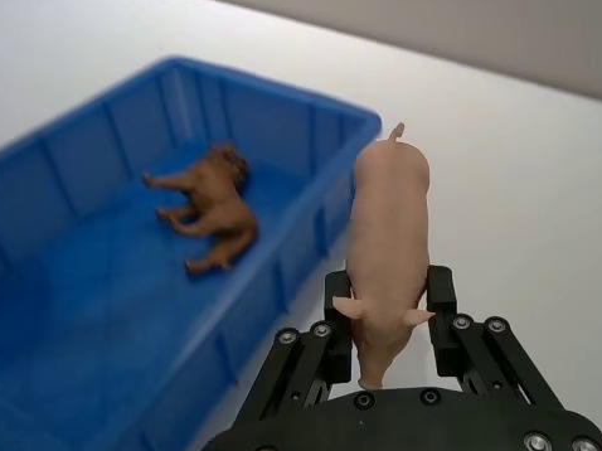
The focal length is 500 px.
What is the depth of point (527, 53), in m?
0.511
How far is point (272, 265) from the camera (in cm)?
24.0
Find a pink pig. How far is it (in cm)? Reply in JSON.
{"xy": [386, 253], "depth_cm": 16.3}
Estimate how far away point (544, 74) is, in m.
0.515
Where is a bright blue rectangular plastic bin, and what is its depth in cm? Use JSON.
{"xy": [106, 353], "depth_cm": 26.0}
